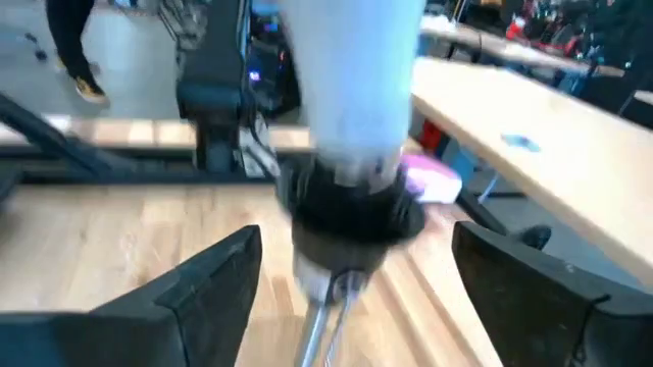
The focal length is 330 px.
Input: Distance from camera to point (x=434, y=94): does it exceed 40 cm?
1) Yes 2) No
Output: 1
Input: Please determine whether point (x=482, y=245) is closer to the camera than point (x=194, y=248).
1) No 2) Yes
Output: 2
Input: I need to know which of point (x=223, y=117) and point (x=438, y=348) is farther from the camera.
1) point (x=223, y=117) 2) point (x=438, y=348)
Output: 1
Input: Find out if point (x=206, y=335) is farther than 10 cm from the camera
1) Yes 2) No
Output: 2
Input: Say the depth of point (x=360, y=138).
1) 18.4 cm 2) 10.4 cm
Output: 2
Input: I want to know how far point (x=482, y=245) is from point (x=206, y=335).
1) 7.2 cm 2) 4.4 cm
Output: 1
